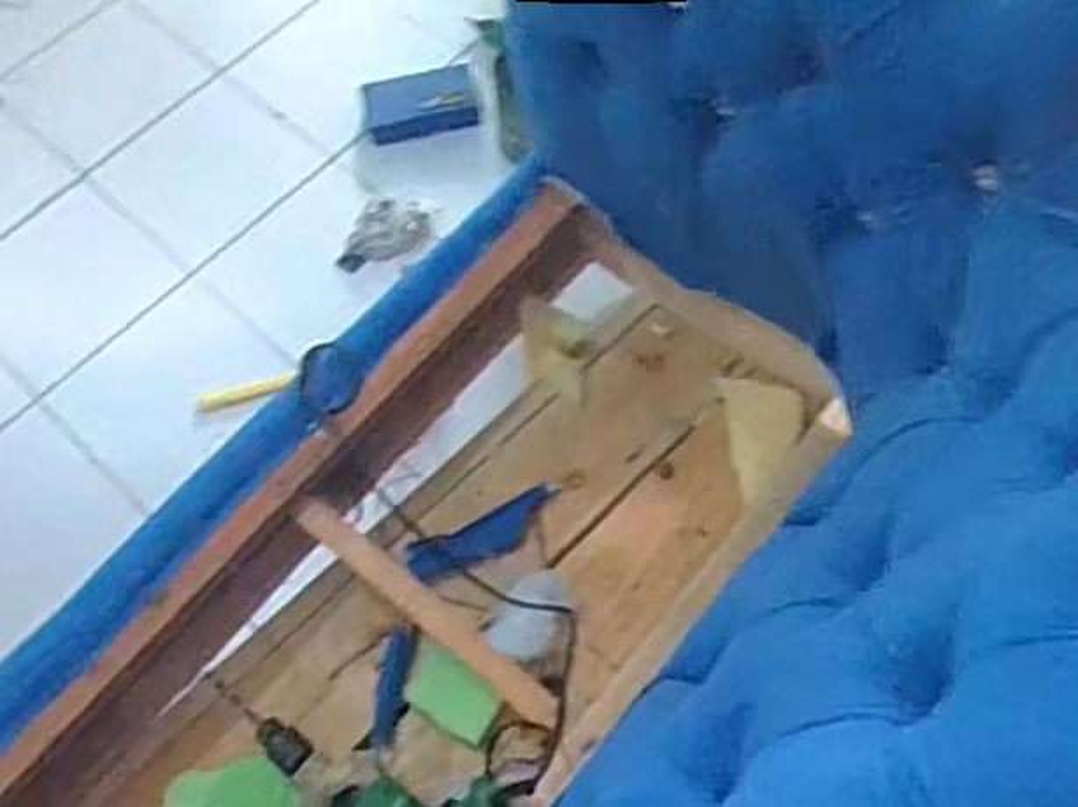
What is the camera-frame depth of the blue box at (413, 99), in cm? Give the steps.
Edge pixels: (363, 118), (477, 94)
Physical span across the line of sight ≈ 18.3 cm
Span in the image = √((477 − 363)² + (118 − 94)²) = 116 px
Focal length ≈ 1090 px
Depth = focal length × physical span ÷ span in the image = 1090 × 18.3 ÷ 116 = 172.0 cm
